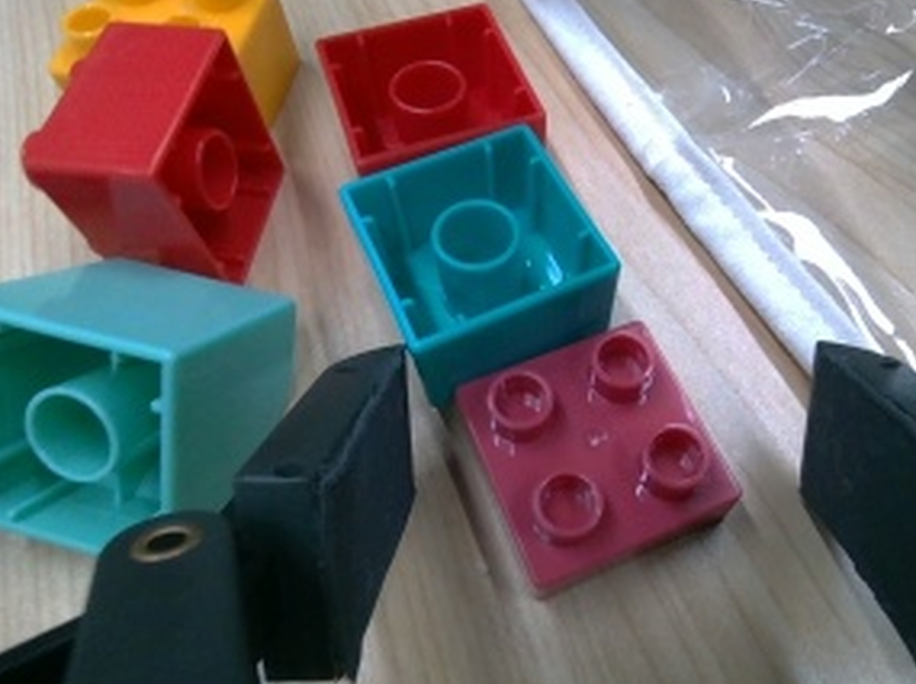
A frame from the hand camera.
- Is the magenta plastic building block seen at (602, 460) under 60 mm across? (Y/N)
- Y
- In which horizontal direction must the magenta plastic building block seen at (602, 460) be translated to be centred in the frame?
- Left
